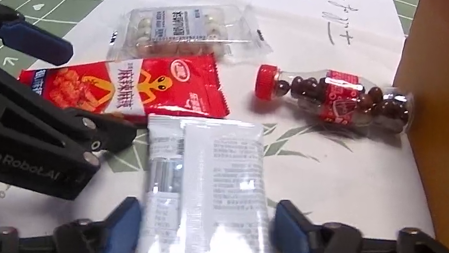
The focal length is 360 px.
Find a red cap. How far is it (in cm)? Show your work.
Pixel: (266, 73)
Edges: (261, 99), (269, 65)
Size in pixels = sqrt((269 - 261)^2 + (99 - 65)^2) = 35 px
Real size: about 2.1 cm
Depth = focal length * real size / size in pixels = 360 * 2.1 / 35 = 21.6 cm
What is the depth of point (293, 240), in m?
0.112
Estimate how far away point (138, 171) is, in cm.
18.1
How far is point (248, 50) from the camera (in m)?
0.263
